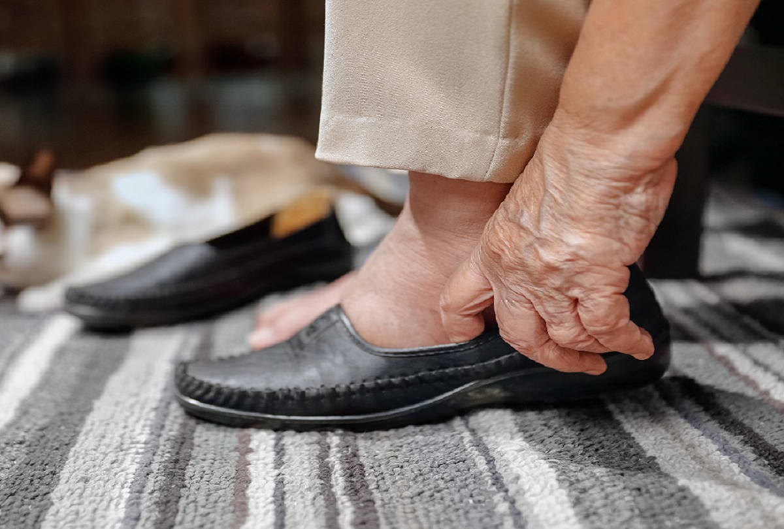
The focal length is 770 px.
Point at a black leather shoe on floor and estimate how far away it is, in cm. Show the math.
Position in the image: (398, 377)
Endpoints: (179, 393), (669, 354)
Size in the image = sqrt((669 - 179)^2 + (393 - 354)^2) = 492 px
True size: about 25.5 cm
Depth = focal length * true size / size in the image = 770 * 25.5 / 492 = 39.9 cm
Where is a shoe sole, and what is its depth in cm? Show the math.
Position in the image: (465, 396)
Endpoints: (191, 411), (669, 364)
Size in the image = sqrt((669 - 191)^2 + (411 - 364)^2) = 480 px
True size: about 25.0 cm
Depth = focal length * true size / size in the image = 770 * 25.0 / 480 = 40.1 cm
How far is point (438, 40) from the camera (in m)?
0.339
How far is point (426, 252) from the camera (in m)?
0.405
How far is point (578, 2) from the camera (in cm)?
32.9
